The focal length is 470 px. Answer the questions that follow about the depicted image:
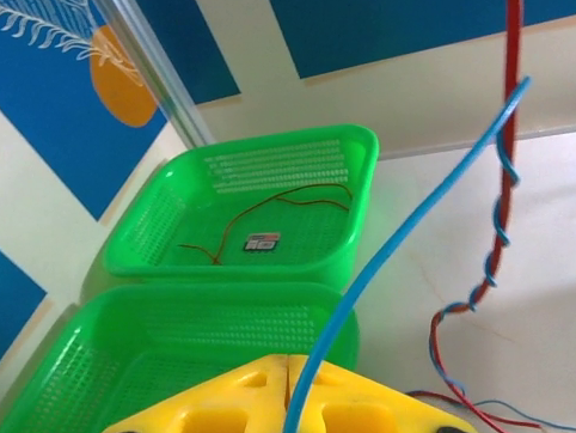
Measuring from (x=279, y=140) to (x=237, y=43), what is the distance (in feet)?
0.590

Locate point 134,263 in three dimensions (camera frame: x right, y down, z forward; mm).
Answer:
(-223, 68, 681)

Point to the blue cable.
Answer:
[412, 220]

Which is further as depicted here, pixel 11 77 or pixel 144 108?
pixel 144 108

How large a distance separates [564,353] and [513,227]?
164mm

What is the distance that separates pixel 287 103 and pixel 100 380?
0.506 meters

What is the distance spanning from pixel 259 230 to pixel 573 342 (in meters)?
0.423

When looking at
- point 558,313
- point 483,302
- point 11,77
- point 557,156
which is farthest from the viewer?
point 557,156

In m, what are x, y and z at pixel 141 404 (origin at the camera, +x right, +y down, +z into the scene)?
(-0.176, 0.226, 0.564)

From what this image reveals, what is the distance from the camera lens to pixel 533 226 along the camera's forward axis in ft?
1.781

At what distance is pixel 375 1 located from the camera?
0.642 meters

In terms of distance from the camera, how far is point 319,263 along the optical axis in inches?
19.40

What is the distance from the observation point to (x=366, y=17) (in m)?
0.660

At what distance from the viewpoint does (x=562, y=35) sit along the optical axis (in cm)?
61.6

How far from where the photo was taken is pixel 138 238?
70.0 cm

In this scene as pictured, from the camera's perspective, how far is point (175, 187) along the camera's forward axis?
775mm

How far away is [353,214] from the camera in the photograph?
532mm

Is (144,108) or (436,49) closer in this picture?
(436,49)
